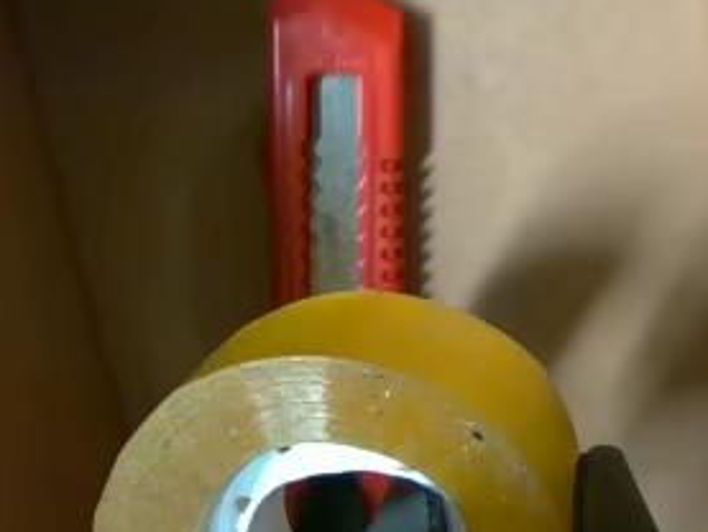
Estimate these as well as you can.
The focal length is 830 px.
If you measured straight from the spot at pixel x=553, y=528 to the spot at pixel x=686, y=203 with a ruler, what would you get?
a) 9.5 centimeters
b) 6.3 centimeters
a) 9.5 centimeters

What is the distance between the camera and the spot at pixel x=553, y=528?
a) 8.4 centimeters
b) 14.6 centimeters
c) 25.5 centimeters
a) 8.4 centimeters

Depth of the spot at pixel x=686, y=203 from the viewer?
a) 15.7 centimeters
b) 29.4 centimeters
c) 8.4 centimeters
a) 15.7 centimeters

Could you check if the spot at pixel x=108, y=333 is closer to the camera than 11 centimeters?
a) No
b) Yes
a) No

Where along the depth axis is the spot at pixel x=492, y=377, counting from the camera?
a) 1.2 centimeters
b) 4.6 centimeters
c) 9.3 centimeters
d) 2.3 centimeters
c) 9.3 centimeters

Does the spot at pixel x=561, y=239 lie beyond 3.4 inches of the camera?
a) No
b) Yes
b) Yes

